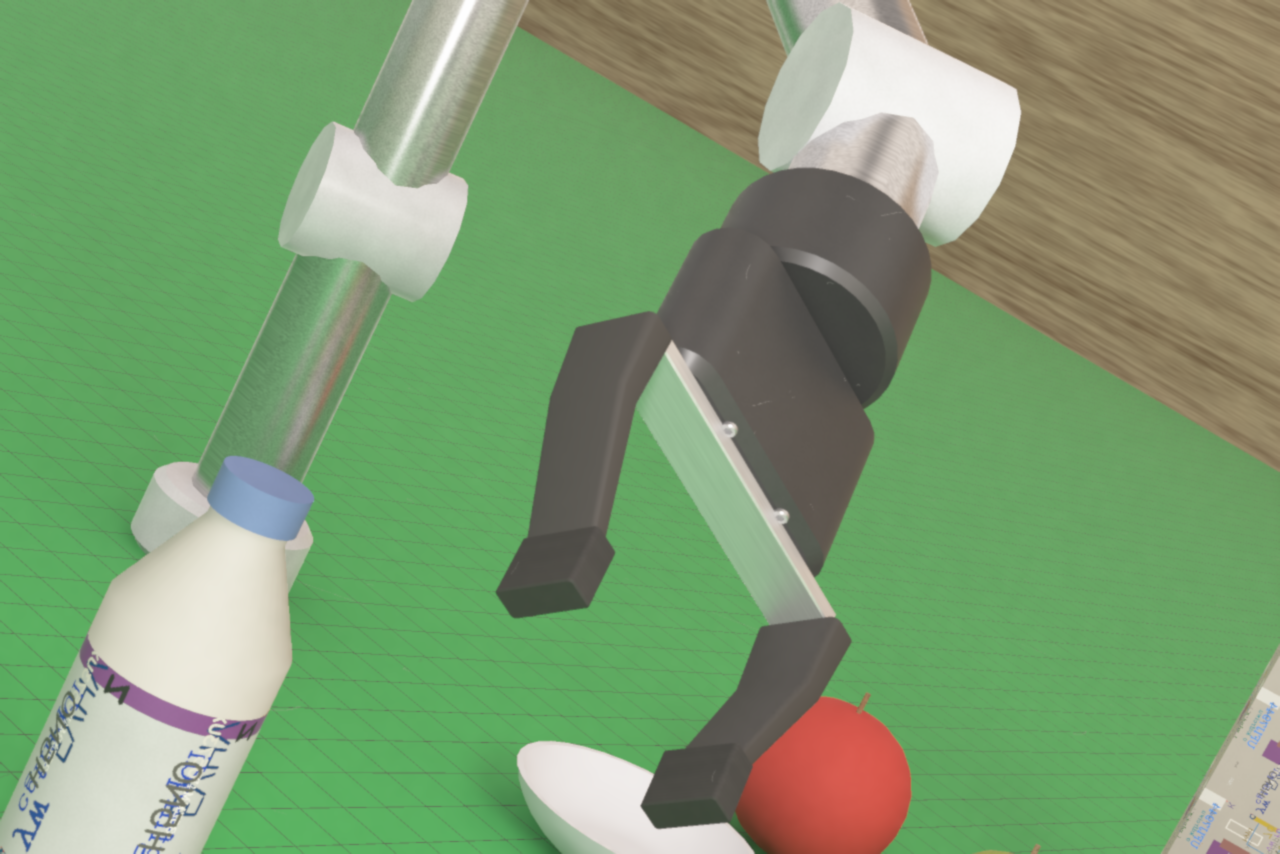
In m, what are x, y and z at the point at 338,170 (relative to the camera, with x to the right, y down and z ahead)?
(-0.133, -0.113, 1.182)

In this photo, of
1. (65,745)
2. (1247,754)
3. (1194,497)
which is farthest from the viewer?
(1194,497)

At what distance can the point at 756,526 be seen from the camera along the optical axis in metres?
0.78

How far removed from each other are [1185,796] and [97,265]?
768mm

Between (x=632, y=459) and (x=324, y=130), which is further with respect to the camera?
(x=632, y=459)

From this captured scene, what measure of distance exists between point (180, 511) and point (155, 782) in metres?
0.41

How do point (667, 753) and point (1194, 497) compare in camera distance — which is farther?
point (1194, 497)

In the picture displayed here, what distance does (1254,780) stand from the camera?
1.16 meters

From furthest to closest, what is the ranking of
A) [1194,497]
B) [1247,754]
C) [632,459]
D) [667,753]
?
[1194,497] > [632,459] > [1247,754] > [667,753]

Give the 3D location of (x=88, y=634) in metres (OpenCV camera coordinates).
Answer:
(-0.170, 0.064, 0.827)

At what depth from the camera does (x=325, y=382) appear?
121.7cm

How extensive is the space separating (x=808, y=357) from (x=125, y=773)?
9.51 inches

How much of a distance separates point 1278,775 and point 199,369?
695mm

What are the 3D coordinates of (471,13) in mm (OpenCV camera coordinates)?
(-74, -182, 1179)

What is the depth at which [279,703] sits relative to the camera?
113.4 cm

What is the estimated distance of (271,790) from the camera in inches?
41.13

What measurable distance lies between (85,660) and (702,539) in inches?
37.65

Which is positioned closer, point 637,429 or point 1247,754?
point 1247,754

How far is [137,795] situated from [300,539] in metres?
0.43

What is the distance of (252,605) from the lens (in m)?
0.81

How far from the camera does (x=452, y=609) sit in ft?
4.48

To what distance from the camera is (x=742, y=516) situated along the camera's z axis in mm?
782

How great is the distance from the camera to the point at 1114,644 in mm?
2056
